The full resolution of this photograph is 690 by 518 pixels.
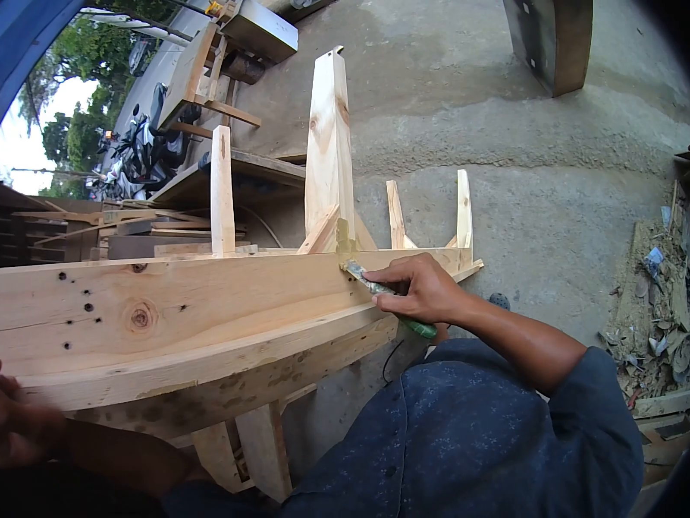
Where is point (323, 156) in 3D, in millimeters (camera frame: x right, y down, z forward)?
(-31, -156, 386)

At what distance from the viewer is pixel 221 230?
596mm

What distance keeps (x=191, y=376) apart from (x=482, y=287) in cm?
128.4

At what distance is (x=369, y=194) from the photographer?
1.472 metres

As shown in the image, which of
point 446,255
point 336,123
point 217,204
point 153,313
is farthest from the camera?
point 446,255

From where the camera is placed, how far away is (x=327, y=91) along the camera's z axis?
1.229 feet

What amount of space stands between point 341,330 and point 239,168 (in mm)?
1005

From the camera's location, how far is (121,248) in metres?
1.400

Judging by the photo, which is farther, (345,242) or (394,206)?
(394,206)

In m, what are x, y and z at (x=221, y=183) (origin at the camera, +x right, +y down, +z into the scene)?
(-0.301, -0.189, 0.596)

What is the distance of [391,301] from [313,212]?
0.600ft

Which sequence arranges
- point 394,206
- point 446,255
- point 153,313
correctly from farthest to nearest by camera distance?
point 394,206 → point 446,255 → point 153,313

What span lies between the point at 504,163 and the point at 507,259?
46.0 cm

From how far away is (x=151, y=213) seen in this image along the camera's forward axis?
63.69 inches

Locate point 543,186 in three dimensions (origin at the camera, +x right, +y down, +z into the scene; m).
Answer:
(0.942, -0.339, 0.978)

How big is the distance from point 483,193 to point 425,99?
0.629m

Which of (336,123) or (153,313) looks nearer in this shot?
(153,313)

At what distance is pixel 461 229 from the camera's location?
3.744ft

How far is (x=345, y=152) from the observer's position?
0.383 meters

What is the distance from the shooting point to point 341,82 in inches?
15.12

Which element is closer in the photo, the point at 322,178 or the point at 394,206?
the point at 322,178

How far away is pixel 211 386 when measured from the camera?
58.0cm

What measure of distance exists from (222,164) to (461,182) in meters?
0.995
